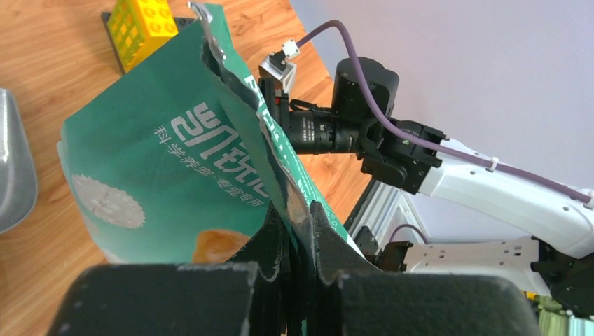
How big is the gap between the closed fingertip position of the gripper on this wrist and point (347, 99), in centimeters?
21.5

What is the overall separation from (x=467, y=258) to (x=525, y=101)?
0.346 meters

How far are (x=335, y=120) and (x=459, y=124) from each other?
16.67 inches

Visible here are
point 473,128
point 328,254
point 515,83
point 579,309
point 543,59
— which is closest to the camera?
point 328,254

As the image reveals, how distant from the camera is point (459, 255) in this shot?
17.79 inches

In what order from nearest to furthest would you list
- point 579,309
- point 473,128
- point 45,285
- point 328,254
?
point 328,254, point 45,285, point 579,309, point 473,128

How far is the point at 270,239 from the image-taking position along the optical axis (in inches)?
3.71

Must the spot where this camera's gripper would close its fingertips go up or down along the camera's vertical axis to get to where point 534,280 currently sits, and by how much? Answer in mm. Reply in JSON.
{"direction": "down", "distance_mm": 118}

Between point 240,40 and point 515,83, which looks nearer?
point 240,40

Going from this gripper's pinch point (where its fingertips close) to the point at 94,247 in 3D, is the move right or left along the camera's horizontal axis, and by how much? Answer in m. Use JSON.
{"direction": "left", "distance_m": 0.232}

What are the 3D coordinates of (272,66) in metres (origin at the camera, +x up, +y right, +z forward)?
(0.137, -0.040, 0.397)

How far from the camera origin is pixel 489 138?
0.645 m

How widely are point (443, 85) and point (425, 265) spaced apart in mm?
373

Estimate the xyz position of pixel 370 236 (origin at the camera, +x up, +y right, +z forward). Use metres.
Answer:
(-0.151, 0.156, 0.689)

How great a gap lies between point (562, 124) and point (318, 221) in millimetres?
668

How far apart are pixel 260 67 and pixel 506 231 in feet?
2.432

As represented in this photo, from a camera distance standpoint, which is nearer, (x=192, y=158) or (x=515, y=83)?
(x=192, y=158)

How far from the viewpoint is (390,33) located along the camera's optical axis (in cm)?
61.5

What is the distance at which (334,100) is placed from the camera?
35.1 cm

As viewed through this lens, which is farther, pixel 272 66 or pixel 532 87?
pixel 532 87

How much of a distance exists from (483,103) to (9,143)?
73.1 cm

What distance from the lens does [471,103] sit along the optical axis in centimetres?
62.3

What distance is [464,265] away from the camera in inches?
17.13

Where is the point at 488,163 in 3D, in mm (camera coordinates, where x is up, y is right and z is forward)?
(8, 208, 336)

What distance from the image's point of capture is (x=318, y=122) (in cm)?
36.8

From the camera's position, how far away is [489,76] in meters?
0.576

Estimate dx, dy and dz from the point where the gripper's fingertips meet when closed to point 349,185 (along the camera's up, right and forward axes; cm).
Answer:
(-1.5, 10.6, 52.9)
